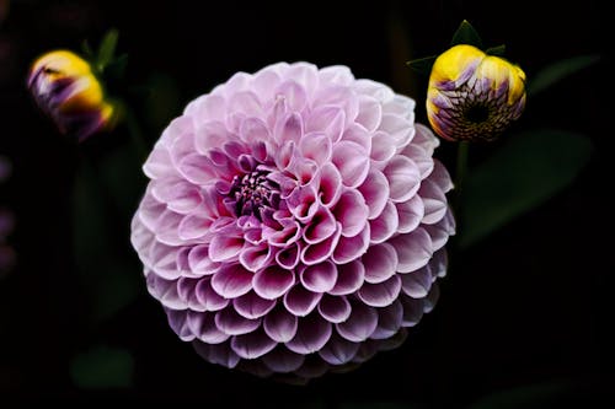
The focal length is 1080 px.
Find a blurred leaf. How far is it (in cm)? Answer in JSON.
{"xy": [519, 179], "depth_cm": 39.3}
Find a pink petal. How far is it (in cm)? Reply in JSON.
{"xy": [375, 192], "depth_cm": 33.4}
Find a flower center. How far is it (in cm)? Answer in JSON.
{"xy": [253, 194], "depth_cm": 34.1}
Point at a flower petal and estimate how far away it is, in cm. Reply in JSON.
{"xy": [273, 283], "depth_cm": 33.3}
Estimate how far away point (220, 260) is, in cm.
33.2
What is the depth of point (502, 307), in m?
0.44
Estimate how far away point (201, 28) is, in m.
0.49
